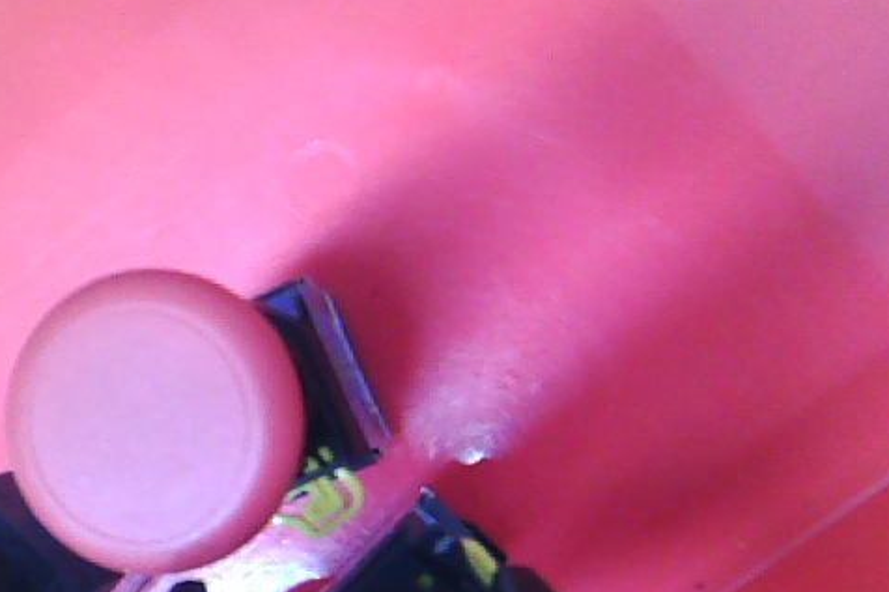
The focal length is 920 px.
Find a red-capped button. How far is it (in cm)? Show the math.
Pixel: (155, 394)
Opposite edges: (155, 271), (155, 572)
Apparent span = 572 - 271 = 301 px
Actual span ≈ 3.6 cm
Distance from the camera = focal length * actual span / apparent span = 920 * 3.6 / 301 = 11.0 cm
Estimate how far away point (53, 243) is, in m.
0.191
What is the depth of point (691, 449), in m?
0.170
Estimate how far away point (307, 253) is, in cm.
18.1
